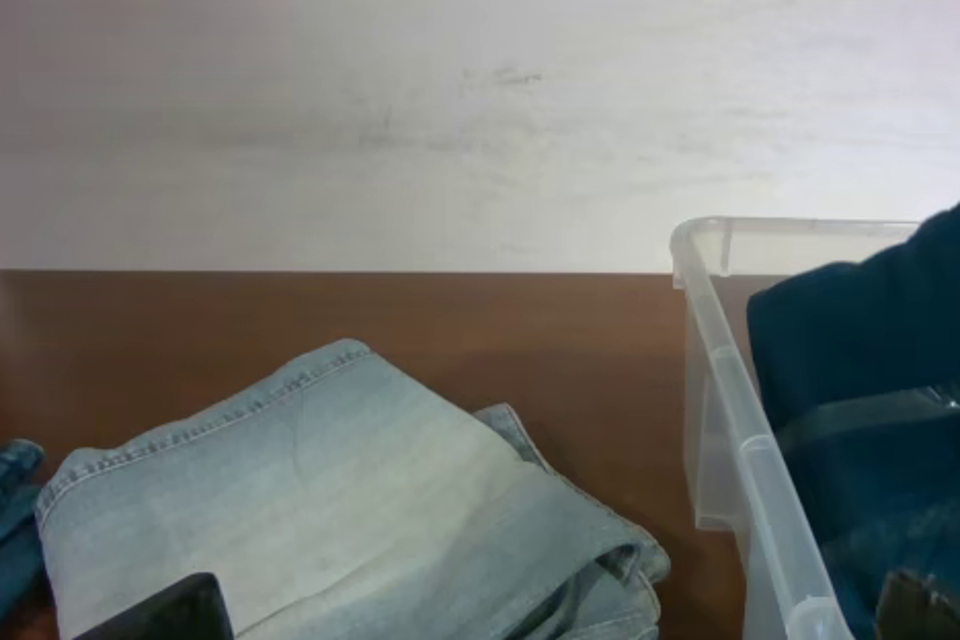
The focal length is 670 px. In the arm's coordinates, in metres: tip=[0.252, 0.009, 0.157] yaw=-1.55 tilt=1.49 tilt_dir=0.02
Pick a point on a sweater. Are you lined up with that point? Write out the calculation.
Sweater: pixel (928, 351)
Where the gripper would land if lowered straight down: below the image
Offset right in the image ≈ 0.140 m
Offset up in the image ≈ 0.155 m
Image right, in the arm's axes = (cos(yaw), sin(yaw)) = (cos(-1.55), sin(-1.55)) = (0.021, -1.000)
Image up, in the arm's axes = (-sin(yaw), cos(yaw)) = (1.000, 0.021)
Move = offset right × image right + offset up × image up = 0.140 × (0.021, -1.000) + 0.155 × (1.000, 0.021) = (0.158, -0.137) m
Goal = tip + move = (0.252, 0.009) + (0.158, -0.137) = (0.410, -0.128) m
Distance to move = √(0.158² + (-0.137)²) = 0.209 m
Lined up (within 0.02 m)? 0.209 ≥ 0.02, so no
